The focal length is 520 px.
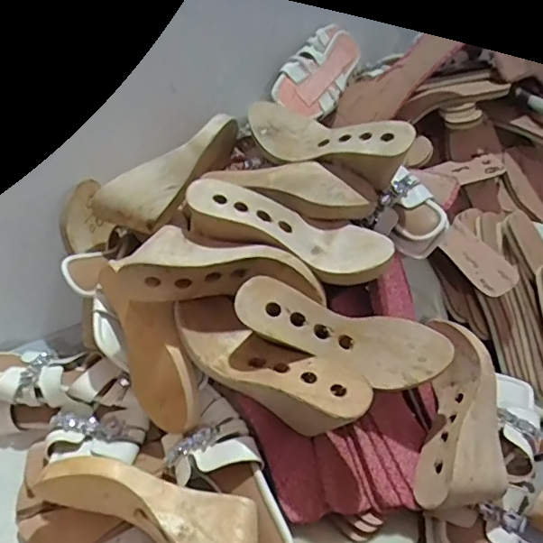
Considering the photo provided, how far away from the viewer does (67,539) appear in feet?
1.71

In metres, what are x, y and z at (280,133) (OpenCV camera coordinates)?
(0.012, -0.178, 0.671)

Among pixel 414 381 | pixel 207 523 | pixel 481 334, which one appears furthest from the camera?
pixel 481 334

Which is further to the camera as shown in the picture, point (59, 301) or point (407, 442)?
point (59, 301)

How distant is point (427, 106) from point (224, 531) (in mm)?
637

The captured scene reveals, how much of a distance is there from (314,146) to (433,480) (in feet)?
1.32

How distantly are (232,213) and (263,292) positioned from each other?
0.10 m

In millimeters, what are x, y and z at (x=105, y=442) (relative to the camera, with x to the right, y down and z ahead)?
(-187, 193, 589)

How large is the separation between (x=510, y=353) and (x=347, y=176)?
12.18 inches

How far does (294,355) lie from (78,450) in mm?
263

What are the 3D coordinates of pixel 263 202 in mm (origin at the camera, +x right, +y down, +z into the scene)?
(-9, -78, 586)

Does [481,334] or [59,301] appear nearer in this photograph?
[481,334]

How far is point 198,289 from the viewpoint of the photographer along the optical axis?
0.57 metres

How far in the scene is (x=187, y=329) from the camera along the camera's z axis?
55.3 centimetres

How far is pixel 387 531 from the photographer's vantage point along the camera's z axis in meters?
0.54

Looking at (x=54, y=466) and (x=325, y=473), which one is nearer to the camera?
(x=54, y=466)

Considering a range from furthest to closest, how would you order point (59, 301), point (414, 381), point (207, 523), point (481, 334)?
point (59, 301)
point (481, 334)
point (414, 381)
point (207, 523)

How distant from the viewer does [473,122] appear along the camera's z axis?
26.61 inches

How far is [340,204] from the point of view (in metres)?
0.61

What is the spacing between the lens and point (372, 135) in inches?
23.64

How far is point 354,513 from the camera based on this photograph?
0.53 meters

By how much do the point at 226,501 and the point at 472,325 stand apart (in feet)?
1.25

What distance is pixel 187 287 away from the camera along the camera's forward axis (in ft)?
1.83
